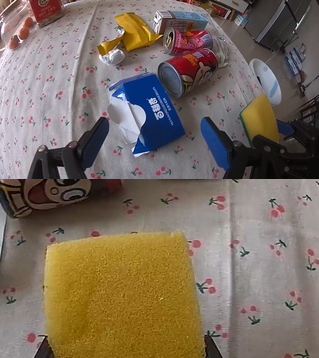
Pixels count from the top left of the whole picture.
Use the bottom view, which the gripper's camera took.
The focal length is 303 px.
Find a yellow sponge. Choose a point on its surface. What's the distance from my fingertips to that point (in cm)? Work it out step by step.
Where the fingertips would meet: at (131, 349), depth: about 12.9 cm
Yellow sponge: at (122, 343), depth: about 10.5 cm
Forward = object depth - fingertip depth = 10.5 - 12.9 = -2.4 cm
Right of the fingertips: about -0.3 cm
Down from the fingertips: about -0.9 cm
Distance = sqrt(forward^2 + right^2 + down^2) = sqrt((-2.4)^2 + (-0.3)^2 + (-0.9)^2) = 2.6 cm
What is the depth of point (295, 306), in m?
0.169
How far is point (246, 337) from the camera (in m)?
0.163
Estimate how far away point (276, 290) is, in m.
0.175
